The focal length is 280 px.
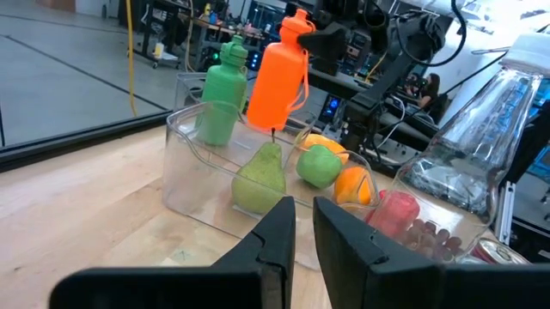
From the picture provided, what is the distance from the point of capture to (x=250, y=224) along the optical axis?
0.36 m

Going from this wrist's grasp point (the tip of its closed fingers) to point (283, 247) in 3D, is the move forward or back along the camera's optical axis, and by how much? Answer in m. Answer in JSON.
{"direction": "back", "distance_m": 0.043}

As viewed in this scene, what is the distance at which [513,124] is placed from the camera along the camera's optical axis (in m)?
0.21

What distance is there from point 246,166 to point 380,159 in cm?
49.5

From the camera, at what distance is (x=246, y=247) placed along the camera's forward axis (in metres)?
0.07

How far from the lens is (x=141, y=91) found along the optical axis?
2901 mm

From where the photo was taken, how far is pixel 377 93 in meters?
0.71

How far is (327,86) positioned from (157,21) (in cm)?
369.4

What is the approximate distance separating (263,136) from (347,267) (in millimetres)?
445

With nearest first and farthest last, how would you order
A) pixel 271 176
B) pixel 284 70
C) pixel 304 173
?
pixel 271 176 → pixel 284 70 → pixel 304 173

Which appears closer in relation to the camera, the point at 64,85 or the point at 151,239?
the point at 151,239

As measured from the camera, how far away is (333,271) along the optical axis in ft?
0.27

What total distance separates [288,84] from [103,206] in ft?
1.00

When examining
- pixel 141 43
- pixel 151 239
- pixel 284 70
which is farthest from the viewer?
pixel 141 43

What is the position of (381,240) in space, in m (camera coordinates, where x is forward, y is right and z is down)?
(0.069, 0.026, 0.021)

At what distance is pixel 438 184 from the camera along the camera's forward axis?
0.24 meters

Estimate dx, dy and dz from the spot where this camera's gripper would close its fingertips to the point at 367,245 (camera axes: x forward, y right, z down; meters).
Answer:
(-0.043, 0.011, 0.002)

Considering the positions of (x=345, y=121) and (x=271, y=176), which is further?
(x=345, y=121)

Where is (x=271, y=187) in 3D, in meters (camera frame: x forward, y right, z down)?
(0.344, -0.008, 0.037)

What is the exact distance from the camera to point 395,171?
27.95 inches

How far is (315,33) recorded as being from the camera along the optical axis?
42.9 cm

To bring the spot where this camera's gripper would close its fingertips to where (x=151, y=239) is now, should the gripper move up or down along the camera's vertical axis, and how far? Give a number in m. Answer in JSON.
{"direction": "down", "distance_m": 0.069}

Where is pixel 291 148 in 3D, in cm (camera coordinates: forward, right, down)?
(50.7, 2.6, -1.6)

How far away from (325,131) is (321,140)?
0.631ft

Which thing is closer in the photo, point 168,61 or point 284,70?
point 284,70

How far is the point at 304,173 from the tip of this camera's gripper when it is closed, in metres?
0.40

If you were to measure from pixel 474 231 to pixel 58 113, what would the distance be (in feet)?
8.09
